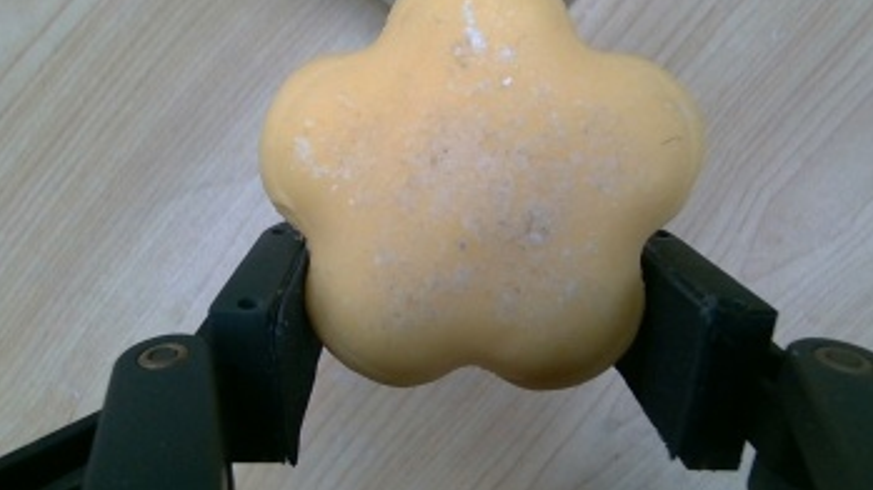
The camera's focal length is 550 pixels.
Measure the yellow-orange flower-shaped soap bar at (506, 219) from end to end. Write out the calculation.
Actual size ≈ 6.3 cm
Edges: (309, 66), (639, 322)
Size in pixels = √((639 - 309)² + (322 - 66)²) = 418 px
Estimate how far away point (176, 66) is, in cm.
16.7
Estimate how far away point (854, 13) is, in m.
0.151
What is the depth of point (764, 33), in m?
0.153
